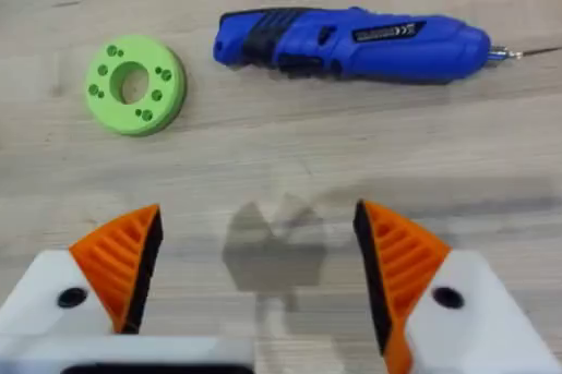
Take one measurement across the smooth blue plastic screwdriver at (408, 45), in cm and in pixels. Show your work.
Physical span ~ 24.0 cm
Edges: (217, 33), (522, 53)
Span in pixels = sqrt((522 - 217)**2 + (53 - 33)**2) = 306 px
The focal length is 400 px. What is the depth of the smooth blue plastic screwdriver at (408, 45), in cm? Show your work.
Depth = focal length * physical span / span in pixels = 400 * 24.0 / 306 = 31.4 cm
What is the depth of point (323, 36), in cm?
29.6
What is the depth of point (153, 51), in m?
0.35
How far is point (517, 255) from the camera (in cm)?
30.7
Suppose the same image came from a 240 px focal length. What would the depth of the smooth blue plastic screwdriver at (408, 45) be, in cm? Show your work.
Depth = focal length * physical span / span in pixels = 240 * 24.0 / 306 = 18.8 cm
